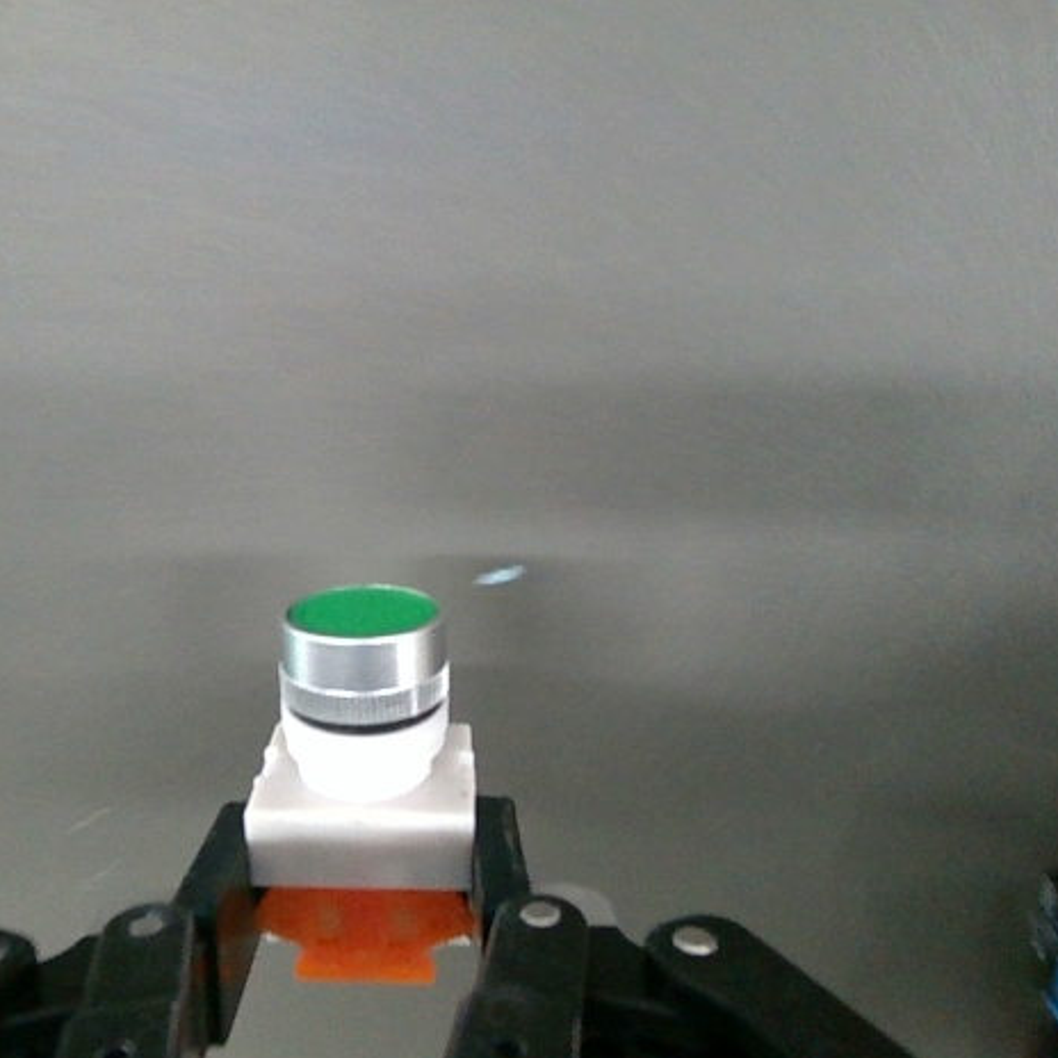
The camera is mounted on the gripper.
Prompt: How much distance separates the camera from the orange block near (354, 933)?
Response: approx. 14.4 centimetres

Prompt: How long is it, the orange block near (354, 933)?
Response: approx. 3.0 centimetres

